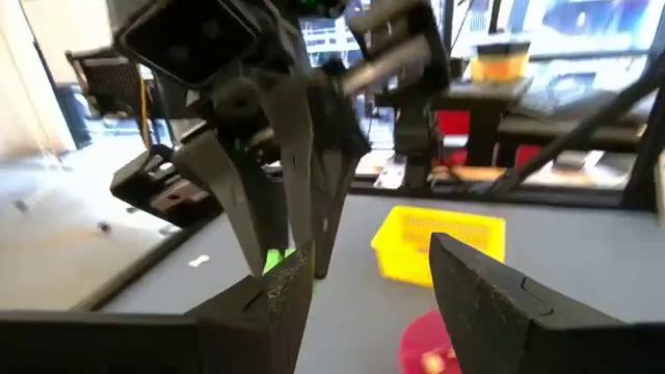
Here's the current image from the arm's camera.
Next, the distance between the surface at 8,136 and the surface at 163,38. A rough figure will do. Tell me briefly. Just about 204 inches.
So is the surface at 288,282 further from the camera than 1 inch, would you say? yes
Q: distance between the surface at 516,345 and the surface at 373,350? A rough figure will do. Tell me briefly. Somewhere around 13 inches.
